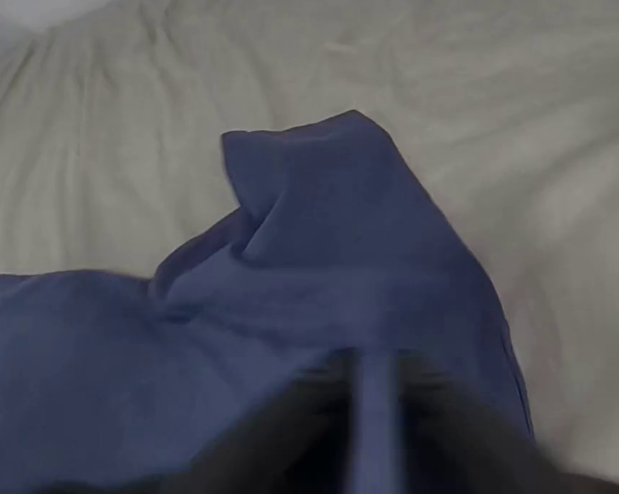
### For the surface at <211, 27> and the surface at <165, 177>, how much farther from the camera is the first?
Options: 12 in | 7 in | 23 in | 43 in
7 in

